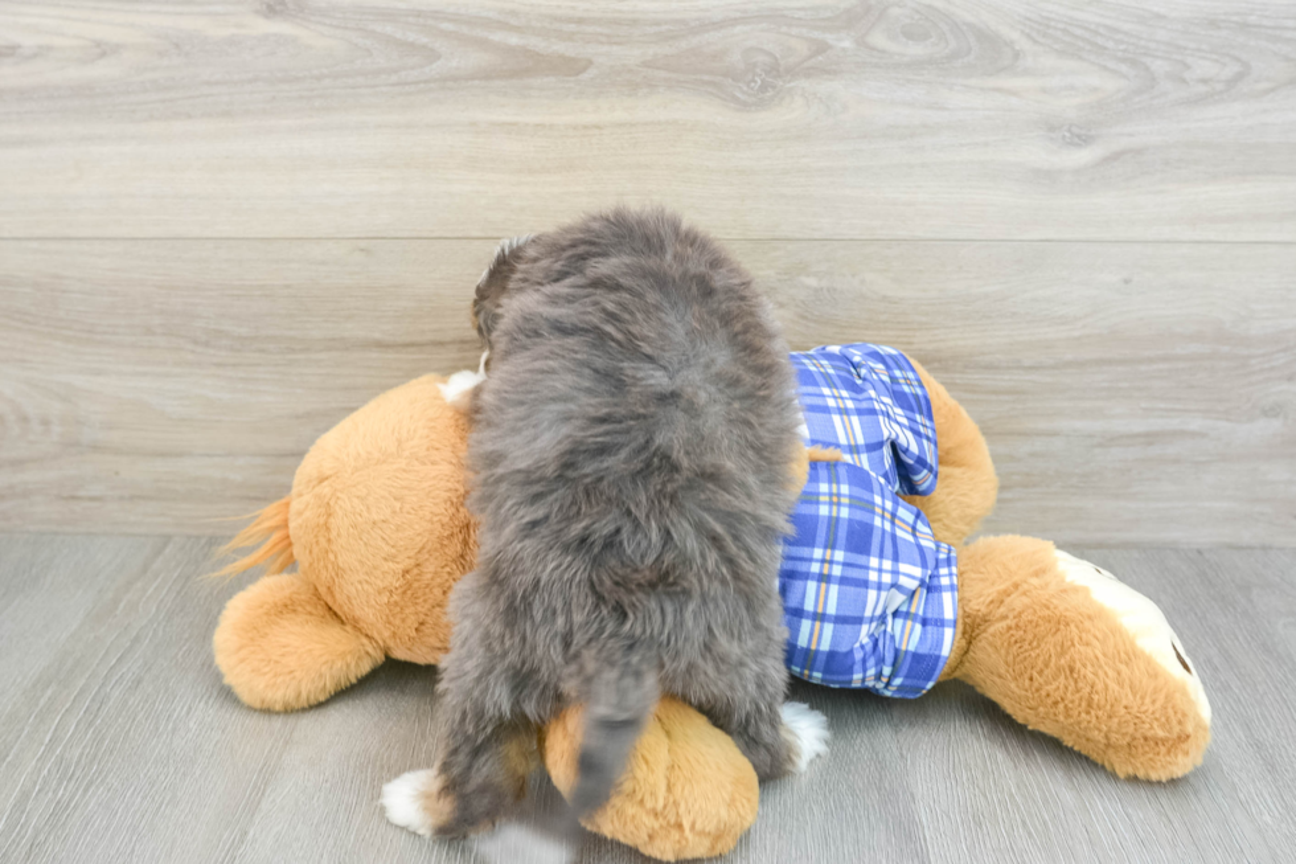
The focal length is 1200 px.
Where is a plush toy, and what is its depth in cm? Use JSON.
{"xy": [833, 592], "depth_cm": 62.7}
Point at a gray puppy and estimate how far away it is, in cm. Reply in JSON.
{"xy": [616, 516], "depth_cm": 54.8}
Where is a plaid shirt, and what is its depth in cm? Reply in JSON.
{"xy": [866, 529], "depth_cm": 63.2}
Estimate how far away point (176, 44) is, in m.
0.739
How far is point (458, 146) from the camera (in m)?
0.750
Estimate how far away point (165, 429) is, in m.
0.841
